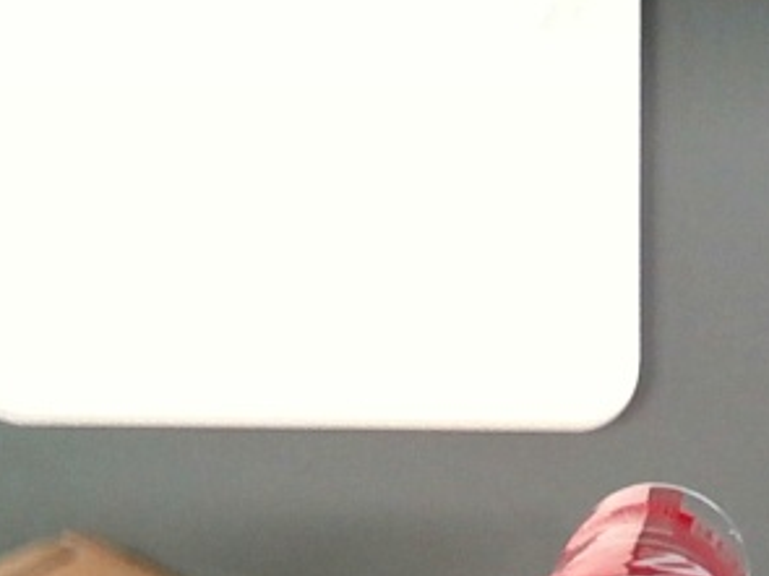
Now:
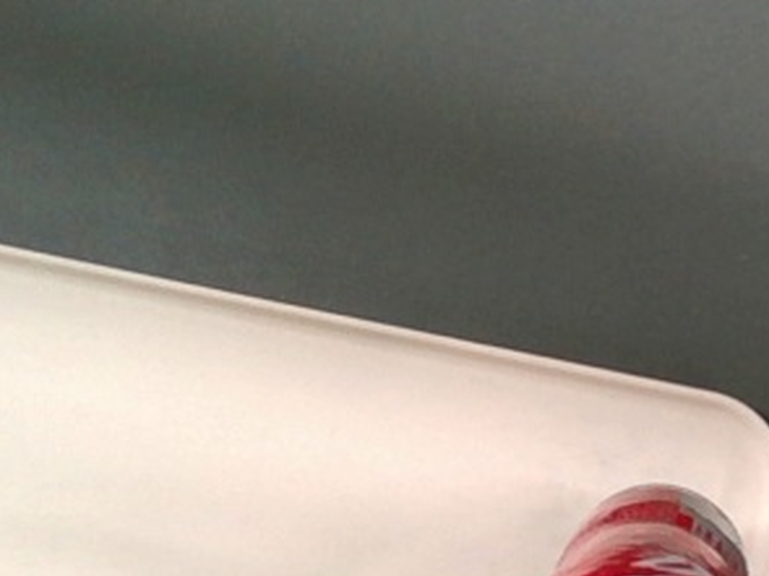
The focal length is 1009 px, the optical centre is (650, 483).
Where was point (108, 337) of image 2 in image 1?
out of view
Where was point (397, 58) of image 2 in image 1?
out of view
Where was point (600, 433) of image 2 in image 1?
out of view
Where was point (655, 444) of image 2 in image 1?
out of view
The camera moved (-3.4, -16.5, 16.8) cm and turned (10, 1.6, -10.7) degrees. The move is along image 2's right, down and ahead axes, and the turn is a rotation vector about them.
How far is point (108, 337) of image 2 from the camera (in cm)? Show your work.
Match in image 1: out of view, so can't triangulate
Depth ≈ 37.3 cm
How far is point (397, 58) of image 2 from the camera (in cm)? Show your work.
Match in image 1: out of view, so can't triangulate
Depth ≈ 36.7 cm
